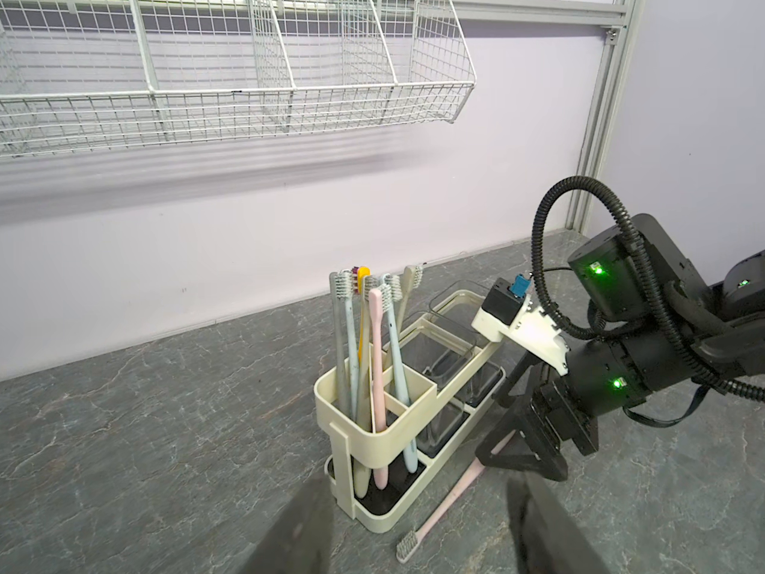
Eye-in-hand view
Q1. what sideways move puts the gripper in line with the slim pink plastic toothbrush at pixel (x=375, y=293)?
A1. Left by 2.8 cm.

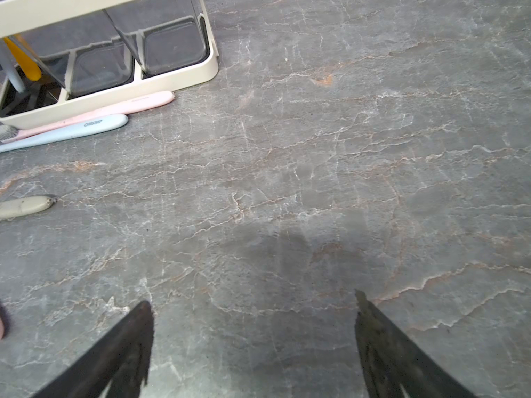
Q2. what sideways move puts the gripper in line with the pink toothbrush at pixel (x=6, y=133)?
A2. Left by 24.8 cm.

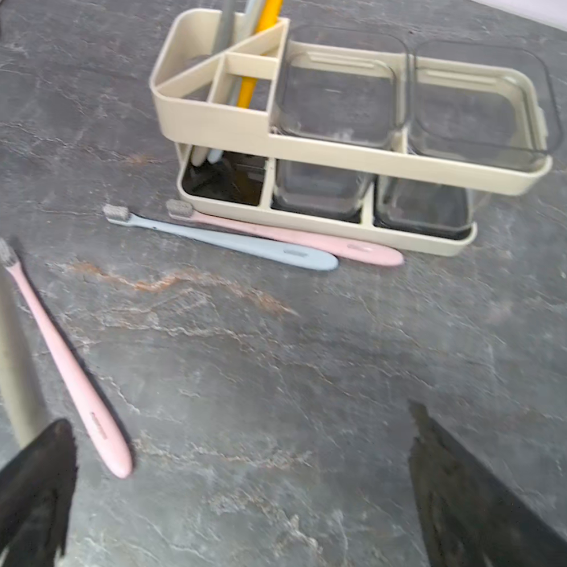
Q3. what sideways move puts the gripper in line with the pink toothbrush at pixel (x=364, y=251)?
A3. Right by 9.1 cm.

